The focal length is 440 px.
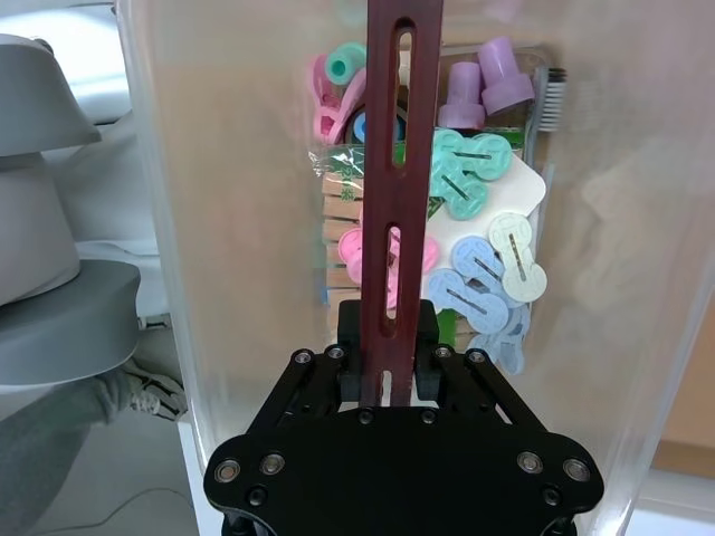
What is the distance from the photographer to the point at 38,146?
353mm

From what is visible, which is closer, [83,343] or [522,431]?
[522,431]

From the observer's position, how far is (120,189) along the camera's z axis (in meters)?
0.509

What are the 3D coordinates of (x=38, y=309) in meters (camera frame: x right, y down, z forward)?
(-0.268, 0.035, 0.368)

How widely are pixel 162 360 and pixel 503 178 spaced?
1.082m

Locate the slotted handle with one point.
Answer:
(397, 168)

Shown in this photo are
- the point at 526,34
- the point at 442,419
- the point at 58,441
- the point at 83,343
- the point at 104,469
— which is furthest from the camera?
the point at 104,469

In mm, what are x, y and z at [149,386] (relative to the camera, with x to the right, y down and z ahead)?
(-518, 298, 1094)

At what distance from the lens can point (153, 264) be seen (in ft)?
1.839

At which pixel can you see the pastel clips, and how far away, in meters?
(480, 268), 0.260 meters

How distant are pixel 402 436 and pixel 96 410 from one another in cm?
106.9

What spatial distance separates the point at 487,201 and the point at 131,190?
42.9 centimetres

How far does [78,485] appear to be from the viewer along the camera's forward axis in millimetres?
1332

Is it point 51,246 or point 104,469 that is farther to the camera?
point 104,469

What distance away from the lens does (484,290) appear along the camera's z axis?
265 millimetres

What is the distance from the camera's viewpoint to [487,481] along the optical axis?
104 millimetres

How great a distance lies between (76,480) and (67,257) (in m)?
1.261

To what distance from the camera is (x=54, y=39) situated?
1.839ft

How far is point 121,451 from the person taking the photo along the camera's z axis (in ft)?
4.186
